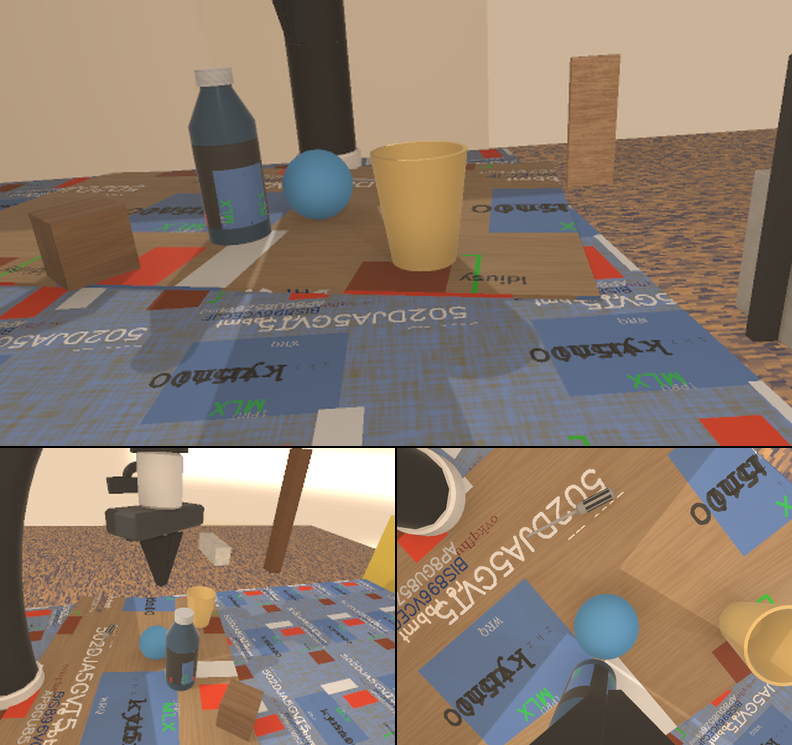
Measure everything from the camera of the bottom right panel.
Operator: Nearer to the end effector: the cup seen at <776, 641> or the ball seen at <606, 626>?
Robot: The ball.
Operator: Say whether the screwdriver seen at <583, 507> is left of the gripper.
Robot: Yes.
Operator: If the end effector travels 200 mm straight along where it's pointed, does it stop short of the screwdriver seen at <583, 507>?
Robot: No.
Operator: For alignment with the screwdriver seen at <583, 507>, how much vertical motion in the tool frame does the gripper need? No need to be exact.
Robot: Up by 135 mm.
